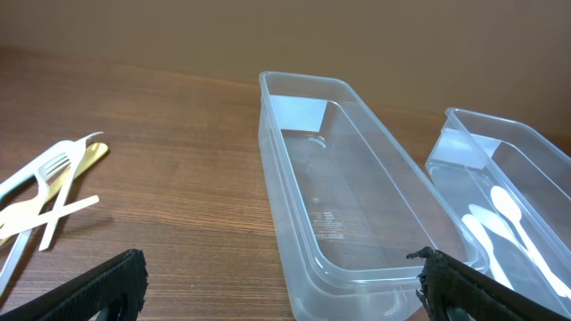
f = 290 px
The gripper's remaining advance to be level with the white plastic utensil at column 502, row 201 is 263mm.
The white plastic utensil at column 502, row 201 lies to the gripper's right.
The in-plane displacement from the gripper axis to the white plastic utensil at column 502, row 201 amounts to 301mm to the right and 152mm down.
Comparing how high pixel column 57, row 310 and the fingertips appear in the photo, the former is lower.
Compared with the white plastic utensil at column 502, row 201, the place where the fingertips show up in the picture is lower.
